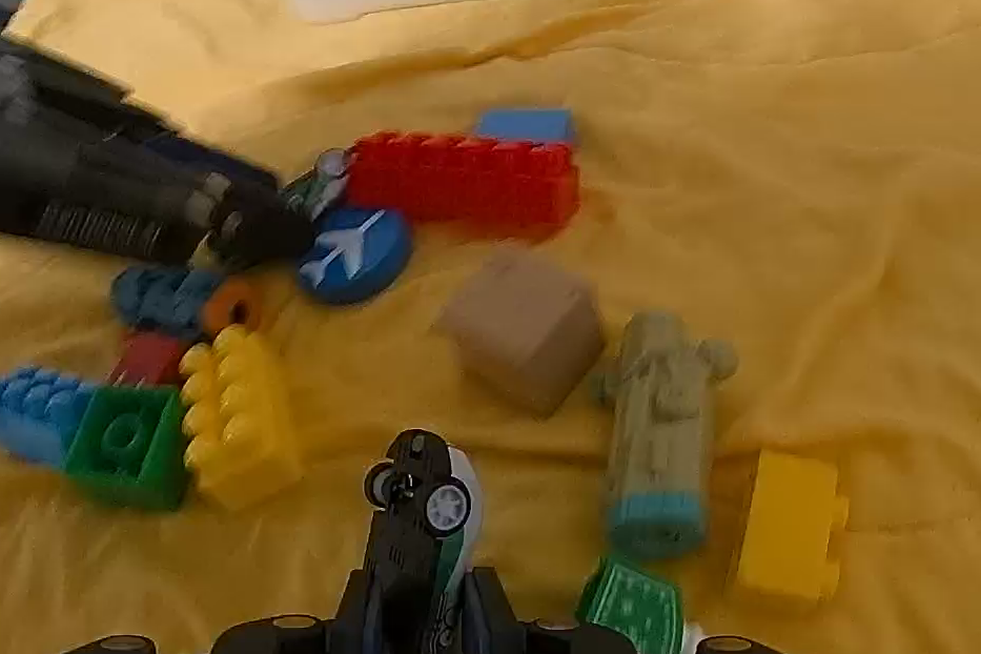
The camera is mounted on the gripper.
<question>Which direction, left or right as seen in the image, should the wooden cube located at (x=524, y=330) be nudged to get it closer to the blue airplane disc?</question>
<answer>Left.</answer>
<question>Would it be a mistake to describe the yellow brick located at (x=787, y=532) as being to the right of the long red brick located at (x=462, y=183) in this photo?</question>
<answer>No.</answer>
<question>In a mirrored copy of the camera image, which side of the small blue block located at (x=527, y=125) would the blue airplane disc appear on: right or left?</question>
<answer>Right.</answer>
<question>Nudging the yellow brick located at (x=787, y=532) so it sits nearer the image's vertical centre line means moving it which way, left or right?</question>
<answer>Left.</answer>
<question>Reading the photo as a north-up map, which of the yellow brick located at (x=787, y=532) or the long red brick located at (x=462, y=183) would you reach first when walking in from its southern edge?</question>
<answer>The yellow brick.</answer>
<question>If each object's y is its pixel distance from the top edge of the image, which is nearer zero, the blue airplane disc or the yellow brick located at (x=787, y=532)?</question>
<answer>The blue airplane disc.</answer>
